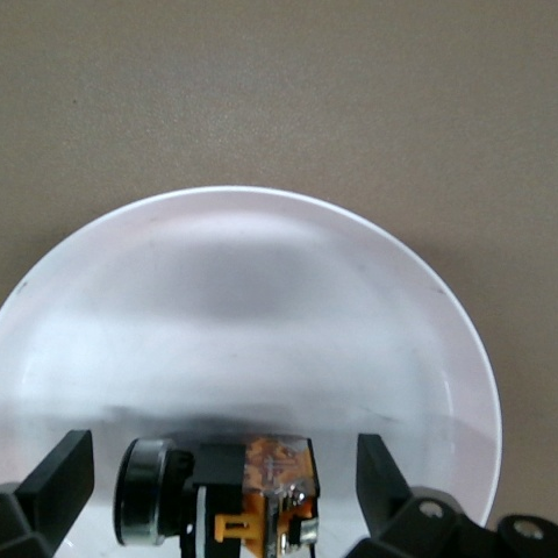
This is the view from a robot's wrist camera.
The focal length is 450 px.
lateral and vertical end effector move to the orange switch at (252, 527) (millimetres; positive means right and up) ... [+9, -10]
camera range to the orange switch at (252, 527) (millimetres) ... 133
